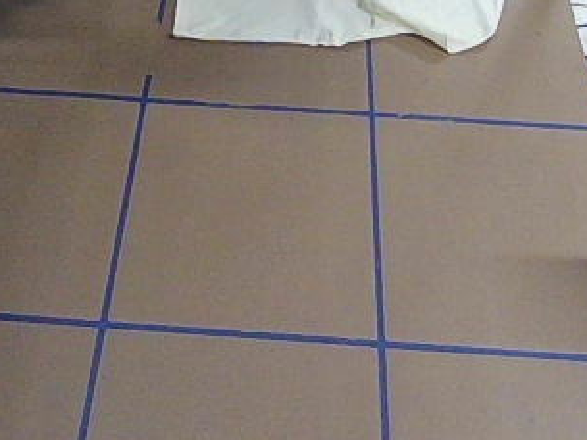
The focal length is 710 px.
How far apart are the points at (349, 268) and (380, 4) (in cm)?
54.1
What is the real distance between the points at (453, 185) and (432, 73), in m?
0.234
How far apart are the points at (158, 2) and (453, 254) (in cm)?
72.1
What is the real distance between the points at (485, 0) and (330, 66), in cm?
35.5
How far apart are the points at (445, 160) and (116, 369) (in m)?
0.619
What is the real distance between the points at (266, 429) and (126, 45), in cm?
71.9
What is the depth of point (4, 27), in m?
1.350
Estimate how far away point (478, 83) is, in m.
1.280
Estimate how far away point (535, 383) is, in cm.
97.4
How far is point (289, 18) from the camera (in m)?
1.362
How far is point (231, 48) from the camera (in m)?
1.320
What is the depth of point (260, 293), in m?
1.048
